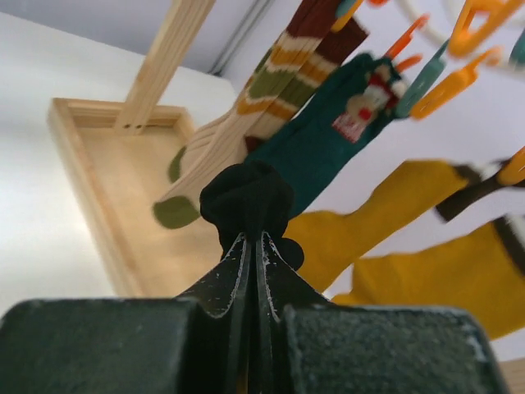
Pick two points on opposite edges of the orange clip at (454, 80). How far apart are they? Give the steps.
True size ≈ 1.7 cm
Edges: (450, 74), (462, 90)
Size in pixels = √((462 - 450)² + (90 - 74)²) = 20 px
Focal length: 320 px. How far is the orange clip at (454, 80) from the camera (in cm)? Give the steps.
Distance from the camera = focal length · true size / size in pixels = 320 · 1.7 / 20 = 27.2 cm
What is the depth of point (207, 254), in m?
0.54
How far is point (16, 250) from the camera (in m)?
0.38
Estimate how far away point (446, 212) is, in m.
0.26
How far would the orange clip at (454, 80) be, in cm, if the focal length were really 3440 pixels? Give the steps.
Distance from the camera = focal length · true size / size in pixels = 3440 · 1.7 / 20 = 292.4 cm
